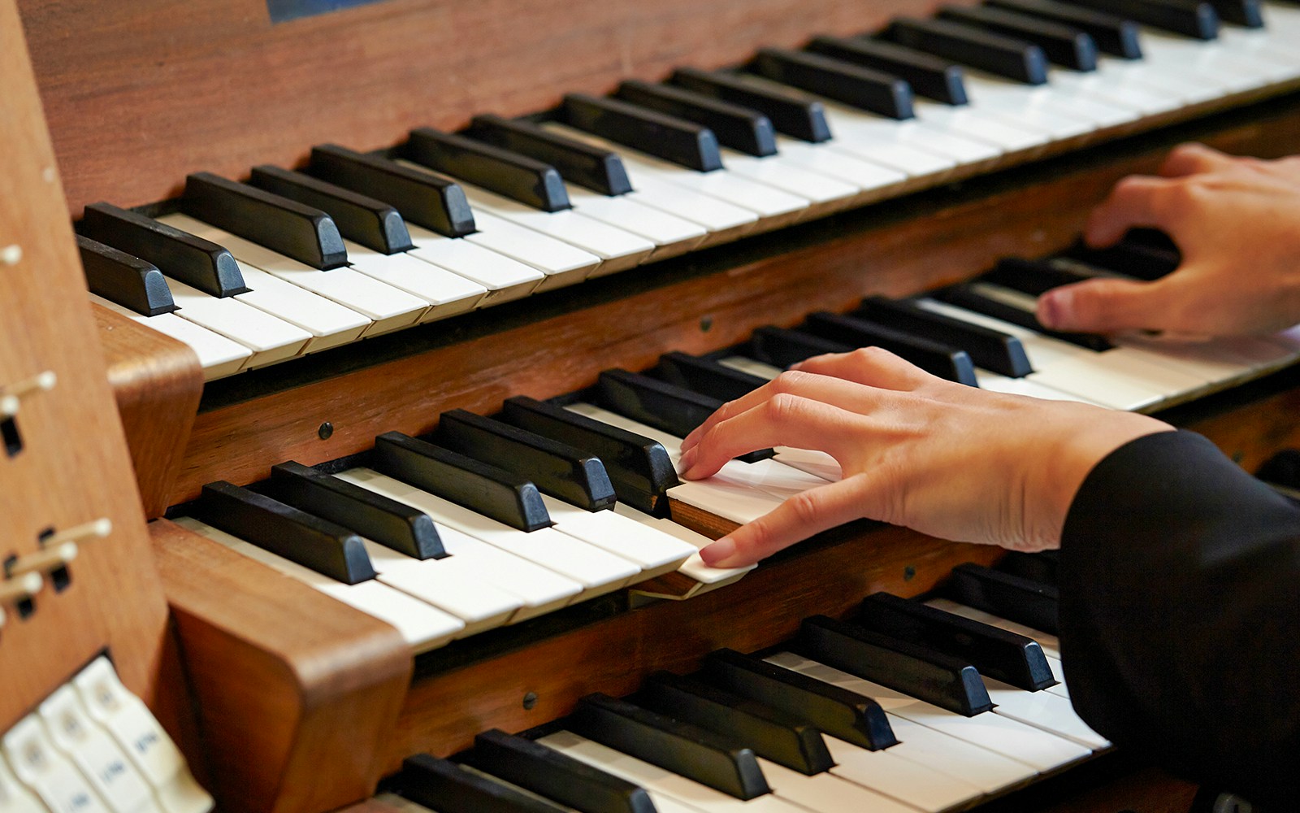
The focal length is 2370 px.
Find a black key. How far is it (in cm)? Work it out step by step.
Location: (801, 699)
Endpoints: (705, 660), (897, 741)
Apparent size = √((897 - 705)² + (741 - 660)²) = 208 px
Real size ≈ 6.7 cm
Depth = focal length × real size / apparent size = 2370 × 6.7 / 208 = 76.3 cm
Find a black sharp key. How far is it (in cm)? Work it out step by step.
Location: (894, 665)
Endpoints: (799, 628), (992, 704)
Apparent size = √((992 - 799)² + (704 - 628)²) = 207 px
Real size ≈ 6.9 cm
Depth = focal length × real size / apparent size = 2370 × 6.9 / 207 = 79.0 cm
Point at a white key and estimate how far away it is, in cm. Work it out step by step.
Location: (955, 723)
Endpoints: (767, 658), (1082, 758)
Apparent size = √((1082 - 767)² + (758 - 658)²) = 330 px
Real size ≈ 10.6 cm
Depth = focal length × real size / apparent size = 2370 × 10.6 / 330 = 76.1 cm
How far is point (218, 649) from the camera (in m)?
0.682
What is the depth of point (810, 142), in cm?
94.1
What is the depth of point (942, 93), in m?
0.993
